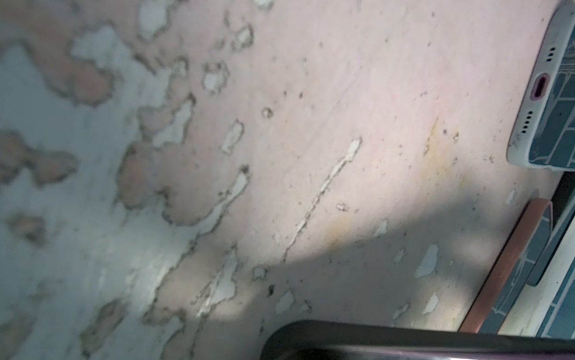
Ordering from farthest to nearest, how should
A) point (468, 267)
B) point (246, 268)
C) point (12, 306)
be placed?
point (468, 267)
point (246, 268)
point (12, 306)

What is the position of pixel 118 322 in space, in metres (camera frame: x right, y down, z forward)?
(-0.036, 0.028, 0.061)

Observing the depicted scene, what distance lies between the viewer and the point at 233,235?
0.248ft

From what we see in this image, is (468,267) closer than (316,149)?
No

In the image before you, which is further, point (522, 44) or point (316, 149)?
point (522, 44)

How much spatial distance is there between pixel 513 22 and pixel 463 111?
0.138 feet

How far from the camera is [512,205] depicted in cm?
21.8

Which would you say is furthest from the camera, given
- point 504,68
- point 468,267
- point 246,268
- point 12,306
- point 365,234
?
point 468,267

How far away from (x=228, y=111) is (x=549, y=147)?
211 mm

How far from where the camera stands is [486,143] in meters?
0.160

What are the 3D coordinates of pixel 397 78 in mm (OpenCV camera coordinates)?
(35, -29, 104)

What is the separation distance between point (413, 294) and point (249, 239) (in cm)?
11.3

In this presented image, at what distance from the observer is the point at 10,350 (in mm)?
50

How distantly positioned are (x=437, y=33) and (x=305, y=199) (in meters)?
0.071

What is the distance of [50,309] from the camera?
0.175ft

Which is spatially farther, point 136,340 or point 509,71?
point 509,71

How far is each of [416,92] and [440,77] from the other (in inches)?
0.60

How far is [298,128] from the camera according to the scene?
8.2cm

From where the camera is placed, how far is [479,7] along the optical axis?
0.408 feet

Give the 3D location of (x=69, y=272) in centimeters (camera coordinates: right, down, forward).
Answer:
(-4.0, 1.6, 5.4)

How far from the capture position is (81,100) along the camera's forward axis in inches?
2.07

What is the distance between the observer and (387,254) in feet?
0.411

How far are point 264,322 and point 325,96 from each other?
0.206ft
